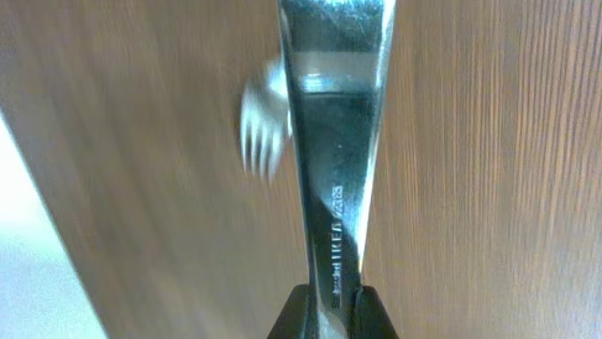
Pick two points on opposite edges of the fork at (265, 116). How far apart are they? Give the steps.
Physical size ≈ 6.6 cm
Opposite edges: (265, 66), (265, 177)
Size in pixels = 177 − 66 = 111 px
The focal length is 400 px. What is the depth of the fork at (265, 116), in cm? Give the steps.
Depth = focal length × physical size / size in pixels = 400 × 6.6 / 111 = 23.8 cm
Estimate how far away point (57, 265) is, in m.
0.32
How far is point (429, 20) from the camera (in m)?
0.18
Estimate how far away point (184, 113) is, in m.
0.24
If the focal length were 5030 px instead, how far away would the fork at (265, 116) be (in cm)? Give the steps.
Depth = focal length × physical size / size in pixels = 5030 × 6.6 / 111 = 299.1 cm
